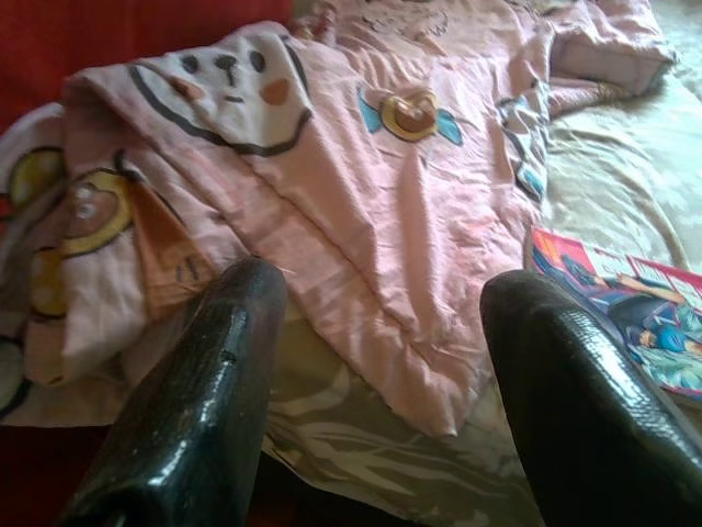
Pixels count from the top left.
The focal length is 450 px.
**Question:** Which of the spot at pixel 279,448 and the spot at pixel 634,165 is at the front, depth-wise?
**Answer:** the spot at pixel 279,448

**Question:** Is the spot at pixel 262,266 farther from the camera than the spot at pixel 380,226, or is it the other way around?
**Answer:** the spot at pixel 380,226

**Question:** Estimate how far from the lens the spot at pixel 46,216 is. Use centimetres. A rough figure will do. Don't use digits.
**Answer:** thirty-seven centimetres

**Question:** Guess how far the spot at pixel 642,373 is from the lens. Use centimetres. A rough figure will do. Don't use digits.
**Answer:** six centimetres

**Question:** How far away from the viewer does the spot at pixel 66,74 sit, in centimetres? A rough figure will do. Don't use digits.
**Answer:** forty-one centimetres

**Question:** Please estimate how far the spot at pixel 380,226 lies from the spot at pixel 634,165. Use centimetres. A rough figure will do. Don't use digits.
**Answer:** forty centimetres

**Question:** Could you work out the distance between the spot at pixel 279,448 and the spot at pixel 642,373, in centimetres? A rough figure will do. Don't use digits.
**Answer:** forty-four centimetres

